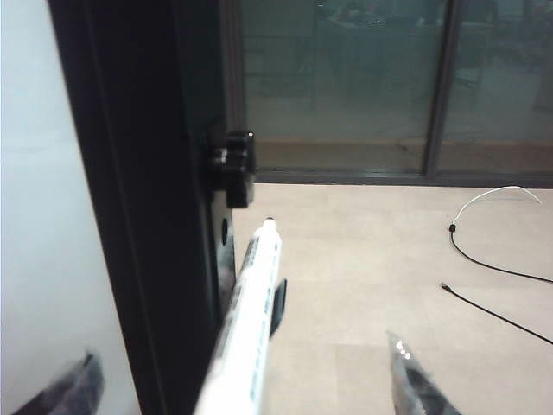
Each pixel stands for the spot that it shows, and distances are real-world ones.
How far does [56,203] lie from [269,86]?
6.560 feet

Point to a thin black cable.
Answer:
(492,267)

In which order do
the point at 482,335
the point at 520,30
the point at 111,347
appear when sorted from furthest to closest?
the point at 520,30 > the point at 482,335 > the point at 111,347

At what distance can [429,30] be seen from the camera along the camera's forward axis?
1.875 m

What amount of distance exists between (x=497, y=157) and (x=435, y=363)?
1.400m

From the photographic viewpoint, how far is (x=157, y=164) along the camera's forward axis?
0.098m

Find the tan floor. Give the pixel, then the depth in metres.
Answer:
(380, 260), 1.609 metres

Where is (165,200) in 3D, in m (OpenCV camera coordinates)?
(-0.030, -0.002, 0.102)

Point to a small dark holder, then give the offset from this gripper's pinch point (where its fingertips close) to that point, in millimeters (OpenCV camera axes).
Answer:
(276, 304), offset (7, -3, 41)

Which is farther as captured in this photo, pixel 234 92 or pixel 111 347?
pixel 234 92

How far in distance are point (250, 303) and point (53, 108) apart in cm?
8.1

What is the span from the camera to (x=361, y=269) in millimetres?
1562

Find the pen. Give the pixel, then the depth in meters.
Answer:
(246, 324), 0.120 meters

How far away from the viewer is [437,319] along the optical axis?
1.303 m

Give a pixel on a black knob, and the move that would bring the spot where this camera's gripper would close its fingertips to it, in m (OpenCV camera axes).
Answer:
[232,165], offset (-0.005, -0.048, 0.012)

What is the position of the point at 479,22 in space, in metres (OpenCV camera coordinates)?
(0.919, -0.853, 1.834)

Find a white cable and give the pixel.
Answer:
(493, 190)

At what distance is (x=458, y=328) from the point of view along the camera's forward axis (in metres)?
1.266

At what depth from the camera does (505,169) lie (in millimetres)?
2139

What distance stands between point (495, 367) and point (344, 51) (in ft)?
4.909

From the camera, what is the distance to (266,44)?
1.940 meters

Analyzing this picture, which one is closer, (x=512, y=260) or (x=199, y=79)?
(x=199, y=79)

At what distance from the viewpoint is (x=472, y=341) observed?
3.988 ft
